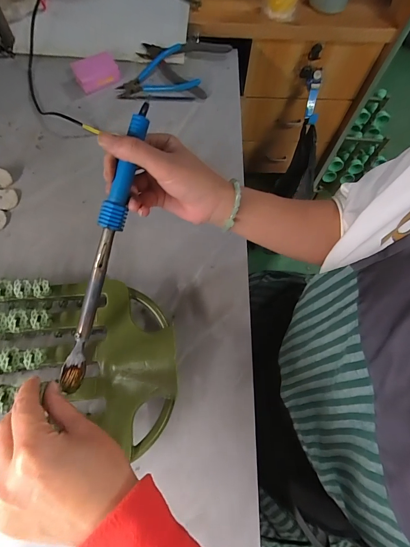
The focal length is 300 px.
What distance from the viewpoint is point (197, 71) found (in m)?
0.589

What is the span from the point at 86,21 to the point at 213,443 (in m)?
0.851

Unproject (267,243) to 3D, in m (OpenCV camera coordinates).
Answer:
(0.080, -0.038, 0.381)

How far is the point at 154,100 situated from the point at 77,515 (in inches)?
23.55

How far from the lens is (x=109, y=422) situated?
0.313 metres

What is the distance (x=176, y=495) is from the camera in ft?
1.126

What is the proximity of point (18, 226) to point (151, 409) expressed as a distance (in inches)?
12.97

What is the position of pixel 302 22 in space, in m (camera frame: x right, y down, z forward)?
(0.207, -0.535, 0.632)

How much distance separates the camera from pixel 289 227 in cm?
36.5

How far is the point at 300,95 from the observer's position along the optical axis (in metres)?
0.776

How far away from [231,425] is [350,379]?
0.168 m

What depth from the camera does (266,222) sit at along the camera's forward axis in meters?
0.351

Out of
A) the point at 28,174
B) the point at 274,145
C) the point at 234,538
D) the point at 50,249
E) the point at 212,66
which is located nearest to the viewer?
the point at 234,538

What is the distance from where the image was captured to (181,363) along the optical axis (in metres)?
0.384

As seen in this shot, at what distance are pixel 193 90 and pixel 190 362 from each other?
48.1 centimetres

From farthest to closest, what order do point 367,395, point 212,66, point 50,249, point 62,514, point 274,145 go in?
point 274,145 > point 212,66 > point 50,249 > point 367,395 > point 62,514

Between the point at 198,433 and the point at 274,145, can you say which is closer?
the point at 198,433

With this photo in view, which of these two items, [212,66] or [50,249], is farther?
[212,66]

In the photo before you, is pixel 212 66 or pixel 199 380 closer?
pixel 199 380

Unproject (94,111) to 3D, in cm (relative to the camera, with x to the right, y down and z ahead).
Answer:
(-20.0, -29.2, 54.1)

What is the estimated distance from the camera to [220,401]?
1.246 ft

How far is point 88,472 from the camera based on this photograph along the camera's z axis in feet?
0.698

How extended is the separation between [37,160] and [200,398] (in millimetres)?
457
